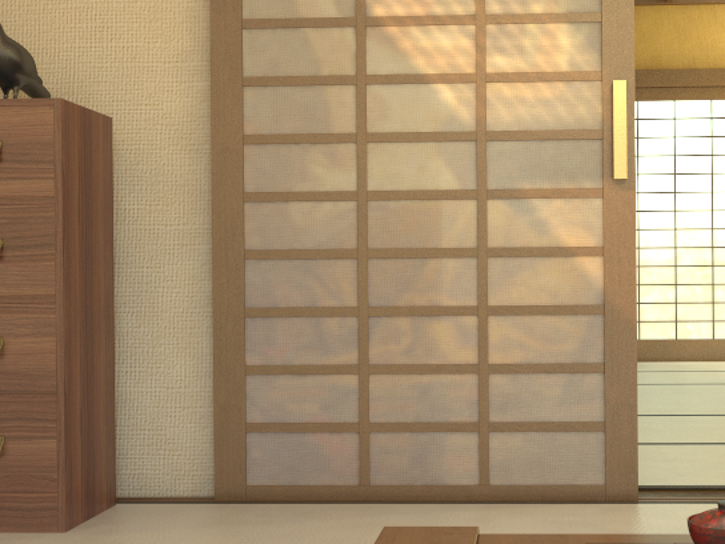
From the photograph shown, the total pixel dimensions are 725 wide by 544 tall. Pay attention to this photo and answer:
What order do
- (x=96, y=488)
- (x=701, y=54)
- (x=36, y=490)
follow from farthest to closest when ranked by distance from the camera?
1. (x=701, y=54)
2. (x=96, y=488)
3. (x=36, y=490)

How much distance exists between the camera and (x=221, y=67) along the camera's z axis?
376 cm

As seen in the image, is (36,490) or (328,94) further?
(328,94)

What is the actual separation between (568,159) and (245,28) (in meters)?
1.09

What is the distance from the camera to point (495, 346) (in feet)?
11.9

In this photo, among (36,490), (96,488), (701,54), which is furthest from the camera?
(701,54)

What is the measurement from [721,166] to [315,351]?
6527 millimetres

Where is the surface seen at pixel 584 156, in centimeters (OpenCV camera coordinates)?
(68, -36, 361)

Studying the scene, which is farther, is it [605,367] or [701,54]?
[701,54]

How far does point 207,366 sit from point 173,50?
40.3 inches

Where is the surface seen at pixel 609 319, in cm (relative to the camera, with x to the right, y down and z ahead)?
(76, 15, 358)

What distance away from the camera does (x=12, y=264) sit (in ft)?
11.0

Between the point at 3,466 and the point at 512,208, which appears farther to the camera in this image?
the point at 512,208

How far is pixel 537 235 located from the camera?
11.9 ft

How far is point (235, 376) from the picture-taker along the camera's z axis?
3.75 metres

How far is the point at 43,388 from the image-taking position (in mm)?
3333

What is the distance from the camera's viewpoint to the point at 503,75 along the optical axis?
3.64m

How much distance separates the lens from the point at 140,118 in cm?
391

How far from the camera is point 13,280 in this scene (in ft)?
11.0

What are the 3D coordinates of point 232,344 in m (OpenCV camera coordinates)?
(-0.40, 0.23, 3.75)

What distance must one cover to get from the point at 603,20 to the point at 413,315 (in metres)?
1.08

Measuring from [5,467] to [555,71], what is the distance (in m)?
1.97

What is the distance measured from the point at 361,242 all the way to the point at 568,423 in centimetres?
85
